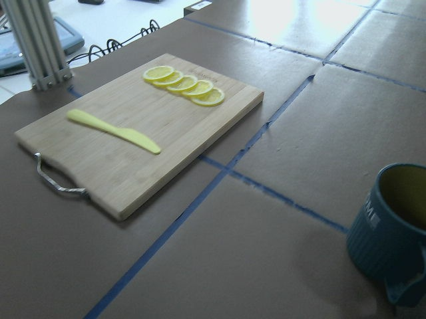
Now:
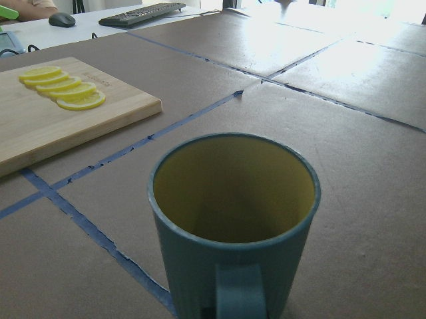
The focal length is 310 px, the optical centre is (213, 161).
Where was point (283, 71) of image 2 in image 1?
[335, 51]
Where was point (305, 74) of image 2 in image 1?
[354, 53]
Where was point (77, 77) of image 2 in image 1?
[191, 76]
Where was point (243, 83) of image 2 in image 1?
[310, 67]
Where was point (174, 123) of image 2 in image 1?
[278, 110]
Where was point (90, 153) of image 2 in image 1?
[236, 140]
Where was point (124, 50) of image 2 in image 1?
[196, 40]
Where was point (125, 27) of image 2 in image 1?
[150, 2]
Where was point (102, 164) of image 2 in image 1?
[248, 147]
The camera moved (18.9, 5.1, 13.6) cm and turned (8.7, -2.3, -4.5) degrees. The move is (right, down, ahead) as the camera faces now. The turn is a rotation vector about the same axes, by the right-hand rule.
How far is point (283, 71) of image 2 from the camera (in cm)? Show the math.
Match in image 1: (335, 51)
Lens distortion: small
With the camera's turn undone = (335, 51) rotated by (-8.7, 2.3, 4.5) degrees = (351, 110)
Shift in x = 351 - 283 = 68 px
Pixels from centre = 351 - 213 = 138 px
Depth = (focal length · move right - pixels from centre · move ahead) / shift = (310 · 18.9 - 138 · 13.6) / 68 = (5859 - 1876.8) / 68 = 3982.2 / 68 = 58.6 cm
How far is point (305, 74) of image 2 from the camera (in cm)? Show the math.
Match in image 1: (354, 53)
Lens distortion: small
With the camera's turn undone = (354, 53) rotated by (-8.7, 2.3, 4.5) degrees = (370, 113)
Shift in x = 370 - 305 = 65 px
Pixels from centre = 370 - 213 = 157 px
Depth = (focal length · move right - pixels from centre · move ahead) / shift = (310 · 18.9 - 157 · 13.6) / 65 = (5859 - 2135.2) / 65 = 3723.8 / 65 = 57.3 cm
